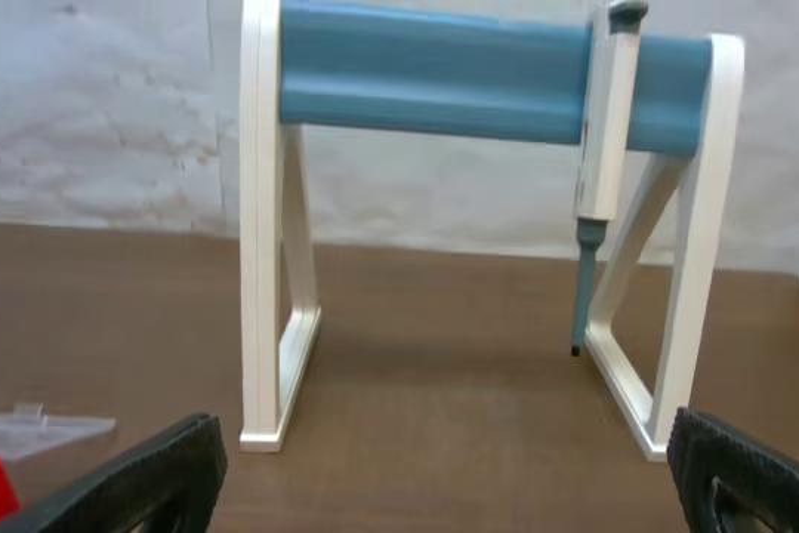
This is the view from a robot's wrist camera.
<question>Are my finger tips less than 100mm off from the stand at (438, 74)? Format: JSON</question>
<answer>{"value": false}</answer>
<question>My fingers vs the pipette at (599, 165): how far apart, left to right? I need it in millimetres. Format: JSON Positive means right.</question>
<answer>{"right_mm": 84}</answer>
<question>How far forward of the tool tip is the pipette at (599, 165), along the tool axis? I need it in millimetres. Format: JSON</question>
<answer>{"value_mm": 206}</answer>
